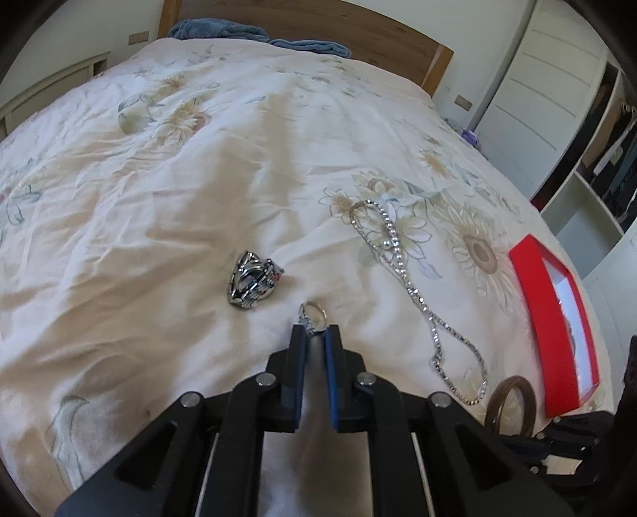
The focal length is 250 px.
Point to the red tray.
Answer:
(552, 329)

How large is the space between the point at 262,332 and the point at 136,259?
73 mm

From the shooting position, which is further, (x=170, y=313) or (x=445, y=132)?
(x=445, y=132)

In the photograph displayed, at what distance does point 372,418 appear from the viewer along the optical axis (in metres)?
0.065

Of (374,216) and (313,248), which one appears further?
(374,216)

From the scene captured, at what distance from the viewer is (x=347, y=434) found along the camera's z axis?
9.5 centimetres

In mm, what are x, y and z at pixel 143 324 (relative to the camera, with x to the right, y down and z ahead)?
(-79, 26, 90)

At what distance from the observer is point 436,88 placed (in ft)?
3.905

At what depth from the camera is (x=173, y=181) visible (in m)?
0.123

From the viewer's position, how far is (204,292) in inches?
4.56

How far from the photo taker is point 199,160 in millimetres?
138

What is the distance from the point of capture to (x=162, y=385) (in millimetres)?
85

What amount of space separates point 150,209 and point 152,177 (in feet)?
0.106

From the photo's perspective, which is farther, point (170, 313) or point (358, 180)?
point (358, 180)

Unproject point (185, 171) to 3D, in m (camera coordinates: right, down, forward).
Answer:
(-0.081, -0.061, 0.129)

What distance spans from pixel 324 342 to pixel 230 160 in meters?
0.133

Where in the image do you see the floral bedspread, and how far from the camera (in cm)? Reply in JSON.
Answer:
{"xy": [178, 191], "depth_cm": 12.0}

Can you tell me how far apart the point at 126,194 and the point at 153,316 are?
0.259 ft

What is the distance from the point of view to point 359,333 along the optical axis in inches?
5.11

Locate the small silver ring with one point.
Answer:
[313, 316]
